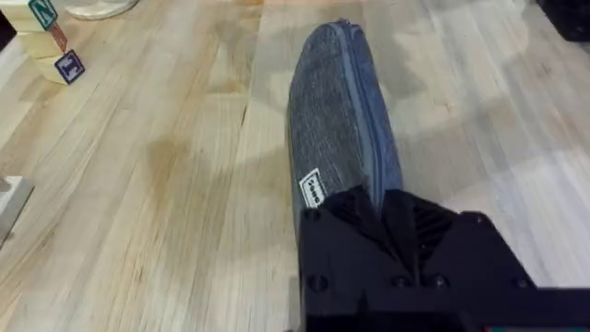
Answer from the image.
**What depth would a depth sensor at the camera report for the table at (166, 184)? Measure in centimetres.**
Its depth is about 29.6 cm.

**Given pixel (490, 127) and pixel (76, 244), return the one farther from the camera.**
Pixel (490, 127) is the farther one.

**How far off is pixel (588, 180) from whoever took this picture? Measure in centimetres.**
Pixel (588, 180) sits about 29.4 cm away.

**Tell me the distance from the camera to pixel (517, 203). Measure in centimetres.**
Approximately 28.2 cm.

**How far from the camera would you say pixel (233, 160) is? Measure in centimetres.**
I'd say 31.1 cm.

**In the actual world, pixel (490, 127) is how far from the table at (166, 184)? Measure in centimetres.**
They're about 31.4 cm apart.

**What's the z-distance of pixel (208, 205) from the camera? Measure in centimetres.**
It's about 28.4 cm away.

**What's the distance to pixel (493, 198) from the camera position? Measure in centimetres.**
Roughly 28.4 cm from the viewpoint.

